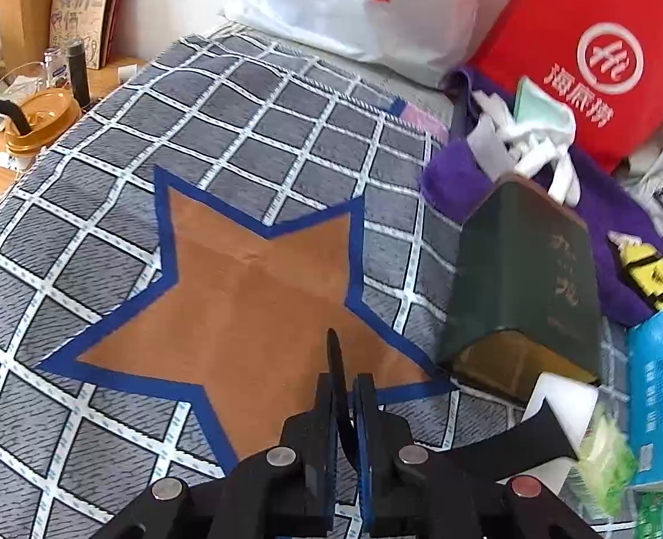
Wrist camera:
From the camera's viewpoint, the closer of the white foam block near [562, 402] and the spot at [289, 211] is the white foam block near [562, 402].
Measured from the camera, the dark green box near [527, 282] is 15 cm away.
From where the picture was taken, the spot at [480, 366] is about 17 cm away.
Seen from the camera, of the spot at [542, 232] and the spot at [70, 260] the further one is the spot at [542, 232].
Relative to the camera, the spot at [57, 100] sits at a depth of 24 cm.
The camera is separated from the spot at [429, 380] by 18 cm.
